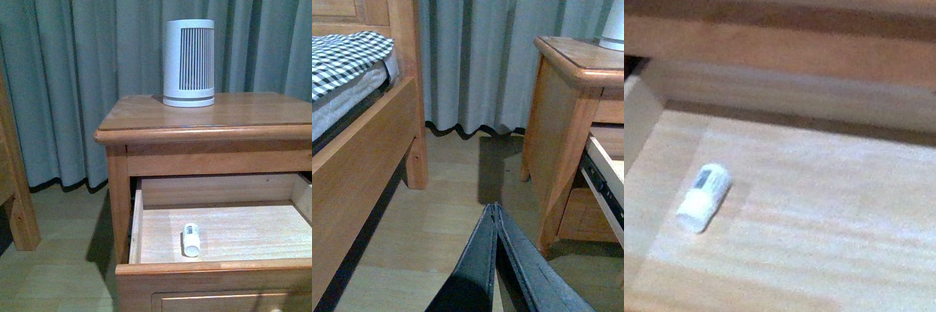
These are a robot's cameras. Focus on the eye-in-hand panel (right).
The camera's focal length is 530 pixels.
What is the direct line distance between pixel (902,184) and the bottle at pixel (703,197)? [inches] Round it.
Around 7 in.
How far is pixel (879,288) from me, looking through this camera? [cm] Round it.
Around 40 cm.
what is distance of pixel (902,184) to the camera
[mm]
Around 468 mm.
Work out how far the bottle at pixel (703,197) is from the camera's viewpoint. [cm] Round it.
Around 44 cm.
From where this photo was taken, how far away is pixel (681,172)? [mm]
Around 491 mm.
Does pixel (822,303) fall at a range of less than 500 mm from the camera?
Yes.
